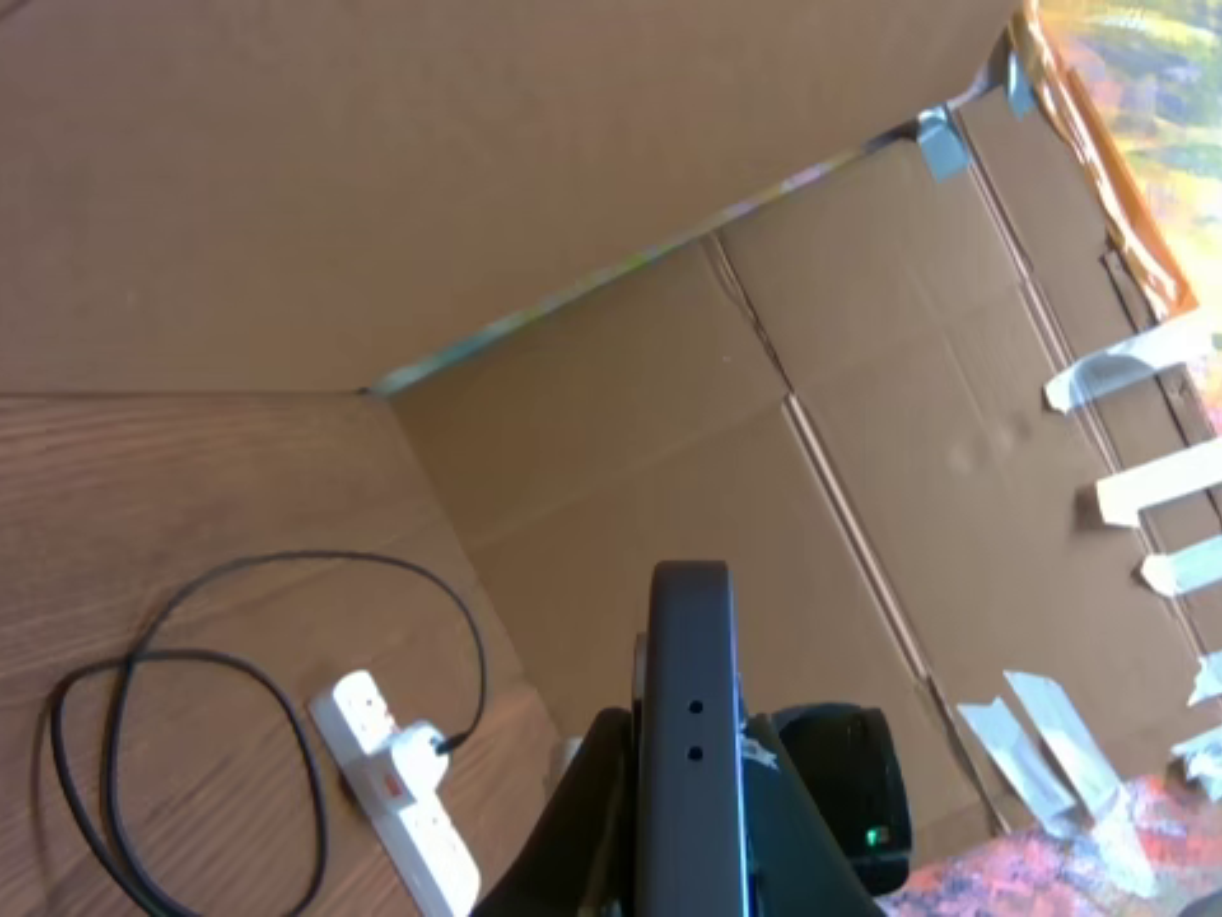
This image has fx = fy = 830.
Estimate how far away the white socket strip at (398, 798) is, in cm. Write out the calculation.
Physical size ~ 6.1 cm
Edge pixels: (369, 816), (444, 773)
Size in the image = sqrt((444 - 369)**2 + (816 - 773)**2) = 86 px
Depth = focal length * physical size / size in the image = 830 * 6.1 / 86 = 58.9 cm
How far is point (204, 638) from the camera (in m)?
0.549
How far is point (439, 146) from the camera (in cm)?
44.6
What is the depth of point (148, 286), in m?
0.445
